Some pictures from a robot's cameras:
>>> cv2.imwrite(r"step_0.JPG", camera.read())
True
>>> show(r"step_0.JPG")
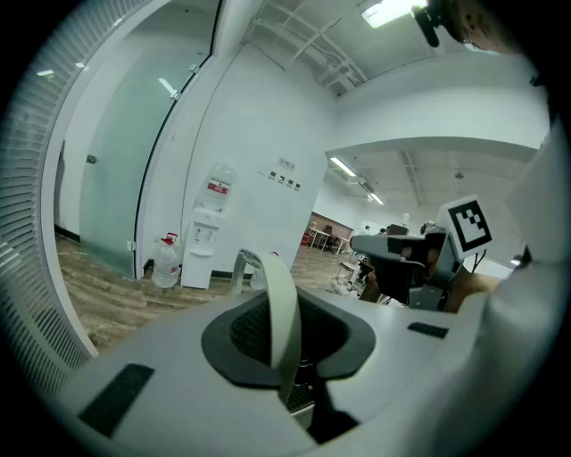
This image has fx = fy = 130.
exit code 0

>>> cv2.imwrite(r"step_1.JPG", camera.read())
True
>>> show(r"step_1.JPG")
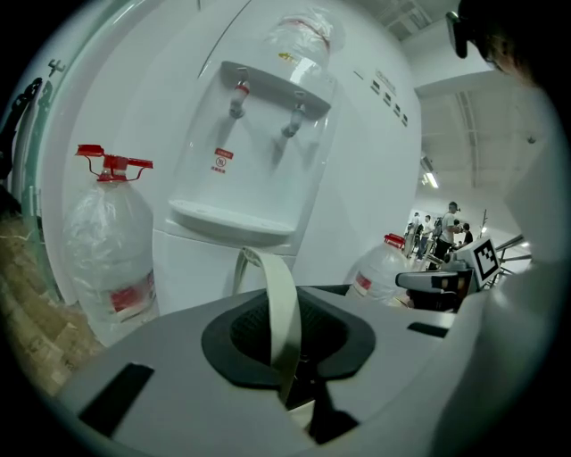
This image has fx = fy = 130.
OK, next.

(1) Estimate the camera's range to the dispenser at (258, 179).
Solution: Looking through the camera, the dispenser at (258, 179) is about 0.25 meters away.
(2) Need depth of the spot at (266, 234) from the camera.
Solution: The range from the camera to the spot at (266, 234) is 0.24 meters.
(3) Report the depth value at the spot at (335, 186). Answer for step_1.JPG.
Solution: Along the camera's viewing axis, the spot at (335, 186) is 0.59 meters out.
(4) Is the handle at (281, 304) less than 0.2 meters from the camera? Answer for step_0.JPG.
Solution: yes
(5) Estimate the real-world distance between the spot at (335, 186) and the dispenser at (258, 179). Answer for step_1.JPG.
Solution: In the real scene, the spot at (335, 186) and the dispenser at (258, 179) are separated by 0.45 meters, point to point.
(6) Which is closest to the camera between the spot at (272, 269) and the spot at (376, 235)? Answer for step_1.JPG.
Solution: The spot at (272, 269) and the spot at (376, 235) differ in depth, and the closer of them is the spot at (272, 269).
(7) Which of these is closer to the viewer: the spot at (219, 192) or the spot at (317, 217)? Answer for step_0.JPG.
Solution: When the spot at (219, 192) and the spot at (317, 217) are compared by distance to the camera, the closer is the spot at (219, 192).
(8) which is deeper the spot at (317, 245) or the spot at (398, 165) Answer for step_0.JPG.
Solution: Of the two, the spot at (317, 245) and the spot at (398, 165), the farther is the spot at (317, 245).
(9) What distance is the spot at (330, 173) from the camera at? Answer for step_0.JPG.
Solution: The depth at the spot at (330, 173) is 4.41 meters.
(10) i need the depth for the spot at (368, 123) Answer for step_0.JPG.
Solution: The distance between the lens and the spot at (368, 123) is 1.26 meters.
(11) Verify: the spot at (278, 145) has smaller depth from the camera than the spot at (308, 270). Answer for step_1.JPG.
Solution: yes
